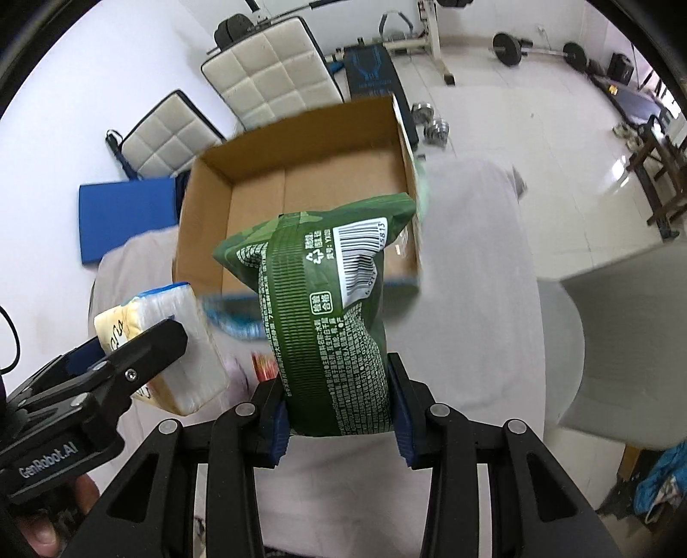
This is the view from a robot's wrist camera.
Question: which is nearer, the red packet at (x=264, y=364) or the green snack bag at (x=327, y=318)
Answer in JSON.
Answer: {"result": "green snack bag"}

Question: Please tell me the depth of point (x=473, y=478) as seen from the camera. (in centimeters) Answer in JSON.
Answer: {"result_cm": 4.4}

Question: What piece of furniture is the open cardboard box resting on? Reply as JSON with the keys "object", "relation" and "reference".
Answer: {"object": "cardboard box", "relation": "on", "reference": "cloth-covered table"}

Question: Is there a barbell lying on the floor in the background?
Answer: Yes, a barbell is on the tiled floor at the top right.

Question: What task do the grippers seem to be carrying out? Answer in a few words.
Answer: Packing items into a cardboard box

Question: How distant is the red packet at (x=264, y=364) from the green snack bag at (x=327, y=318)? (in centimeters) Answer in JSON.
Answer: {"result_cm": 32.3}

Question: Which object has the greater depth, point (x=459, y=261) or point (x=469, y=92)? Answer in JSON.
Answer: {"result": "point (x=469, y=92)"}

